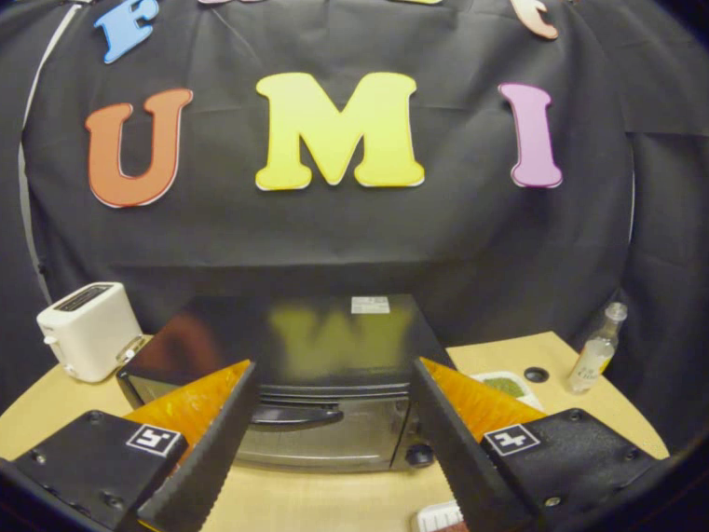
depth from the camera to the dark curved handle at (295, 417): 20.8 centimeters
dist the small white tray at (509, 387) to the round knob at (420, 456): 27.4 centimeters
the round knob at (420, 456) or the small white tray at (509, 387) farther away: The small white tray
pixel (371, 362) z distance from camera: 27.1 centimeters
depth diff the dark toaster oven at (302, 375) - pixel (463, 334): -45.7 centimeters
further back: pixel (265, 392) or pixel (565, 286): Pixel (565, 286)
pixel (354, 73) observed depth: 52.8 centimeters
